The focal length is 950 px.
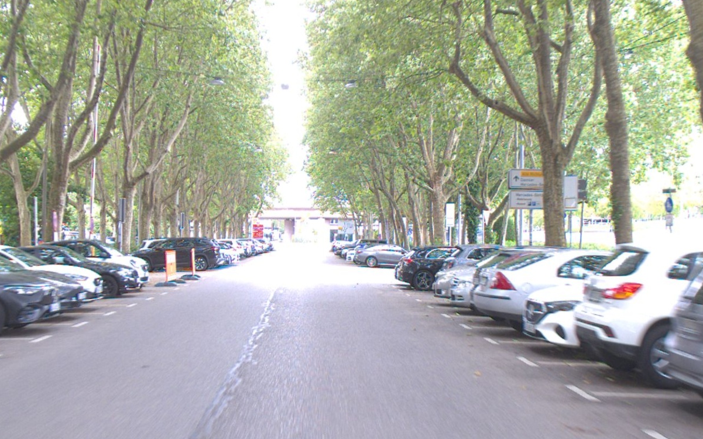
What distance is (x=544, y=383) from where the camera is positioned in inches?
404

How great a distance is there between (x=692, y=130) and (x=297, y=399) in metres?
50.1

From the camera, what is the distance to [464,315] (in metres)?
20.2

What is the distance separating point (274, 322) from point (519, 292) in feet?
15.5

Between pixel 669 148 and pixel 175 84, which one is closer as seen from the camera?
pixel 175 84

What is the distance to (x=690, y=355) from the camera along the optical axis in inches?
352

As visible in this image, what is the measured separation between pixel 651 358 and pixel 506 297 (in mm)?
5066

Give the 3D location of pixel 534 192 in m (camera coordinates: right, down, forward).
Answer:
(6.93, -0.99, 36.12)

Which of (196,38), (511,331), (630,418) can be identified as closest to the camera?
(630,418)

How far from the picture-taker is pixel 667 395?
970 cm

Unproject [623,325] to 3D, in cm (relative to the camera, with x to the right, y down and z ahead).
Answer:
(302, 112, 1054)

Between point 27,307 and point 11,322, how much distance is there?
1.06 ft

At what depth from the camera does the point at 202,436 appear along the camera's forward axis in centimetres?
705

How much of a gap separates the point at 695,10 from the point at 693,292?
9875 mm

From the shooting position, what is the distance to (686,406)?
9159 mm

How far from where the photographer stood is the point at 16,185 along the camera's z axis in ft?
192

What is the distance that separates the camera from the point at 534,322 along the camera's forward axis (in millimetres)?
13722

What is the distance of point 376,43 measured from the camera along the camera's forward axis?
109ft

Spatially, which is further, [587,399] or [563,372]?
[563,372]

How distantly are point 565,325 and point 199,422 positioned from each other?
22.2ft

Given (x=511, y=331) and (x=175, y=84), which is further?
(x=175, y=84)

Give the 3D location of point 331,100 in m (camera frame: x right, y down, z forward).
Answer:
(-1.35, -7.71, 64.68)

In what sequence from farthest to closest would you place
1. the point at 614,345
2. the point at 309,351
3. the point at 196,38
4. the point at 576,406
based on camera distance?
the point at 196,38 > the point at 309,351 > the point at 614,345 > the point at 576,406
